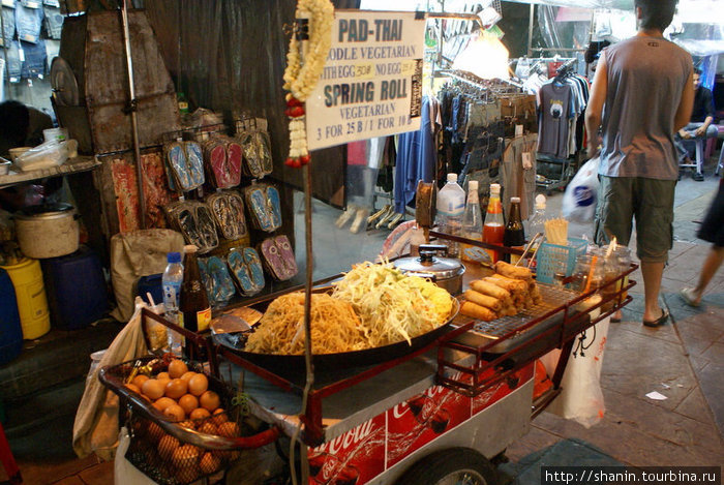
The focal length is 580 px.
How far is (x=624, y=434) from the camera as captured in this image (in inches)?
140

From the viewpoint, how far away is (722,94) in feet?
42.9

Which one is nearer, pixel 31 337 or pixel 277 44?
pixel 31 337

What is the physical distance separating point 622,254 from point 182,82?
164 inches

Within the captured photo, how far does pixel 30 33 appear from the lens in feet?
22.4

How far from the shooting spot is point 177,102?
4777 mm

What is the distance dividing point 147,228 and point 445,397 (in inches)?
136

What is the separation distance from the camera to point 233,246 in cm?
533

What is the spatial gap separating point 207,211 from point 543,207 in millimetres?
2977

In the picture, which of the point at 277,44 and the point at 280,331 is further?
the point at 277,44

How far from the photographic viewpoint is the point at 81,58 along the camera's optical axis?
164 inches

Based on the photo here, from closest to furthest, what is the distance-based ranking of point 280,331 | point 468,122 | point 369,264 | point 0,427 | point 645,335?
point 280,331 → point 369,264 → point 0,427 → point 645,335 → point 468,122

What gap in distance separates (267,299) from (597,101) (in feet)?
11.3

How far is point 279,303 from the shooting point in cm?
191

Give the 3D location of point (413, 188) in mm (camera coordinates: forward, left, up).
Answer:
(6672, -588, 618)

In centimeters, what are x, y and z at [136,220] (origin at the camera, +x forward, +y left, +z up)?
(469, 182, 18)

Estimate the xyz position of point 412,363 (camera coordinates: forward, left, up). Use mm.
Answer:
(1960, -169, -409)

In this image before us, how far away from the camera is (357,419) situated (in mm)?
1669

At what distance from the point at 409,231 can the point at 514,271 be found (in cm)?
89

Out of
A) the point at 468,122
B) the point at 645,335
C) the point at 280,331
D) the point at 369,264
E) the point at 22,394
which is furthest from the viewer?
the point at 468,122

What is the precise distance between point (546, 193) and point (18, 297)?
8063 millimetres

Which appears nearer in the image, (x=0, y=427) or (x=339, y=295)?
(x=339, y=295)

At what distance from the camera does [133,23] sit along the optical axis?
436 cm
